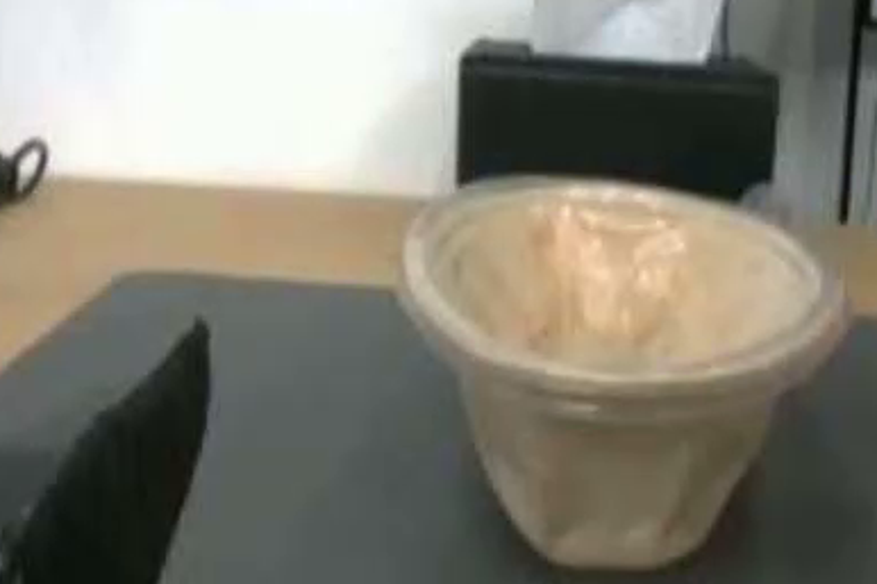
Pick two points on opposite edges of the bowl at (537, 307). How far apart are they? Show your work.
Real size ≈ 13.7 cm
Endpoints: (412, 222), (755, 454)
Size in the image = √((755 - 412)² + (454 - 222)²) = 414 px
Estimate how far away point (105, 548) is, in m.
0.103
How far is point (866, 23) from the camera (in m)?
2.668
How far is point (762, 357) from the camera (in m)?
0.304
